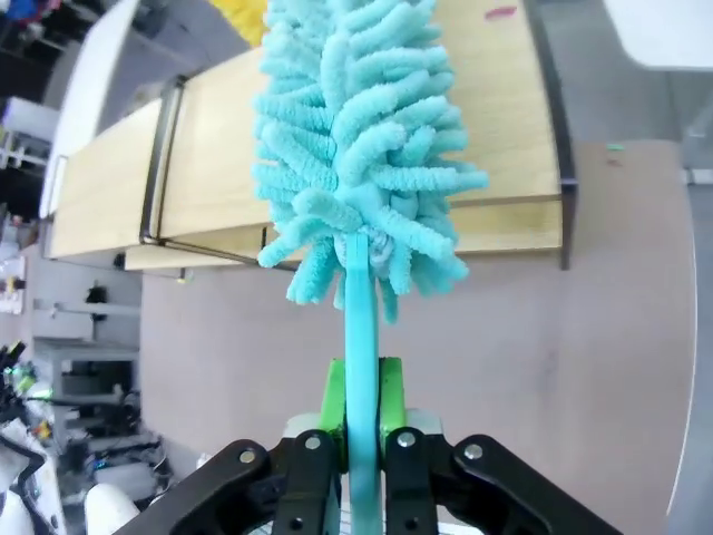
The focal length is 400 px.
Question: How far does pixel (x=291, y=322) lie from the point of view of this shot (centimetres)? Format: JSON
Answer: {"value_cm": 72.9}

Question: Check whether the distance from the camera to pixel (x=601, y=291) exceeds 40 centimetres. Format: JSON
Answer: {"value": true}

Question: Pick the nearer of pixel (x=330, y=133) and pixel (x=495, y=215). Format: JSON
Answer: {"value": "pixel (x=330, y=133)"}

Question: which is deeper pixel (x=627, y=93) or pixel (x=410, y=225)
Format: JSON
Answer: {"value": "pixel (x=627, y=93)"}

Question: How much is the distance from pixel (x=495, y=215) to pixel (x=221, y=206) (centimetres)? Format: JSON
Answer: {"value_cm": 28.2}

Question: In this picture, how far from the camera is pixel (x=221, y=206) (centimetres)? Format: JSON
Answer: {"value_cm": 36.4}

